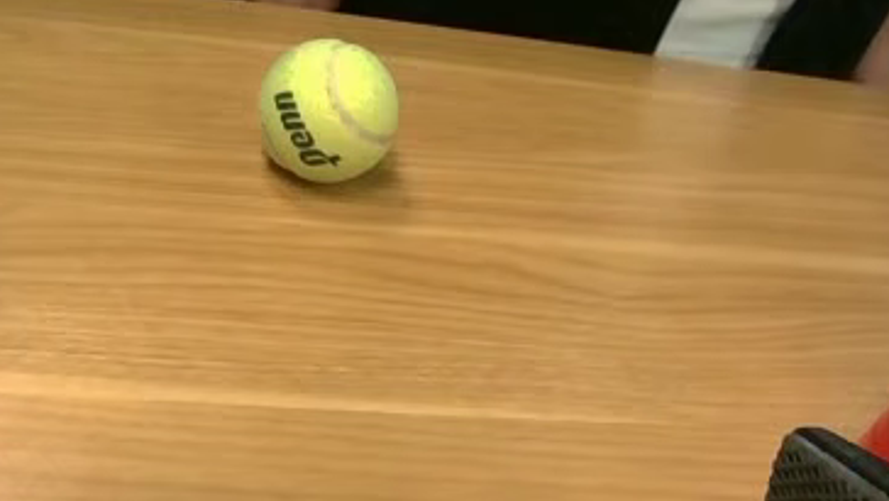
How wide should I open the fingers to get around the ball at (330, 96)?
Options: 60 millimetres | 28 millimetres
60 millimetres

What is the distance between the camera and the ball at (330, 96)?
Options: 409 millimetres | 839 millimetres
409 millimetres

